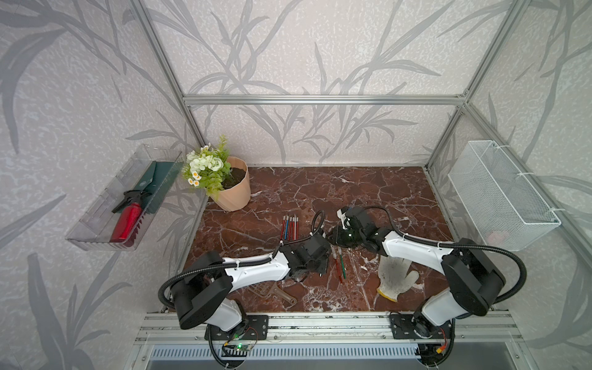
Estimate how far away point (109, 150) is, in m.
0.64
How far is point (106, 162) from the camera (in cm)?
63.6
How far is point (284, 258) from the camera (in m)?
0.60
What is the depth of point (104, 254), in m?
0.63
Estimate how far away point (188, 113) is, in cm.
98.8
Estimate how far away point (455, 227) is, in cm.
105.1
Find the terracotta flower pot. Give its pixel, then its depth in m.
(236, 194), 0.915 m
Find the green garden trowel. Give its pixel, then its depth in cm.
(158, 176), 75.4 cm
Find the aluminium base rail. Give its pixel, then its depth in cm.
(150, 328), 76.3 cm
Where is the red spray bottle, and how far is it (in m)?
(125, 225), 0.584 m
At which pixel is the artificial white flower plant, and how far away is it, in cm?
(207, 165), 80.3 cm
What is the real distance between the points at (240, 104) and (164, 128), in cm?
31.5
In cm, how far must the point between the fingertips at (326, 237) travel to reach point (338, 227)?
11.1
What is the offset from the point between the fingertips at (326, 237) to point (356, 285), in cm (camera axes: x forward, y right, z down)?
-3.3, 10.9, 16.9
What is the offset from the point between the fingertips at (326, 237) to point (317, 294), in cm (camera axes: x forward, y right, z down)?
-5.3, -3.7, 19.4
